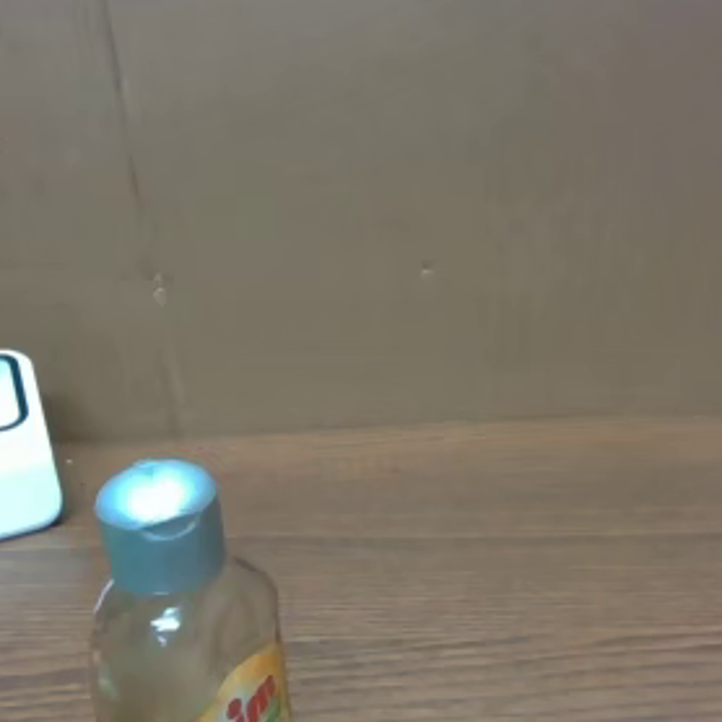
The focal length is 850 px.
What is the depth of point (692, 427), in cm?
58.5
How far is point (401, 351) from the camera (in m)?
0.613
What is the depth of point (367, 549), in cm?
48.4
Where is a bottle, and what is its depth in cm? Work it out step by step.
Pixel: (190, 653)
Edge pixels: (97, 711), (285, 682)
Span in the image = √((285 - 97)² + (711 - 682)²) = 190 px
True span ≈ 5.3 cm
Depth = focal length × true span / span in the image = 850 × 5.3 / 190 = 23.7 cm
